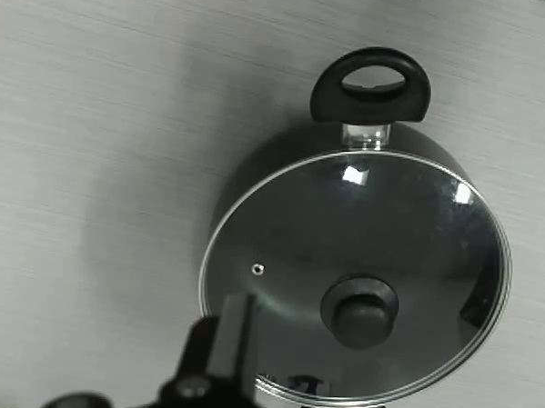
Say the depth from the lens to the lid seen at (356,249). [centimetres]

Its depth is about 52.0cm.

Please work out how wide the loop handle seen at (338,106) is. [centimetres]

About 5.5cm, judging by the image.

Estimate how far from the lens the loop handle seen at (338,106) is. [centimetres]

46.9cm or so.

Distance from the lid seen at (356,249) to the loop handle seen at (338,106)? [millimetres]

It's about 114mm.

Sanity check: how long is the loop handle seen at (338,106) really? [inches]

It measures roughly 3.2in.

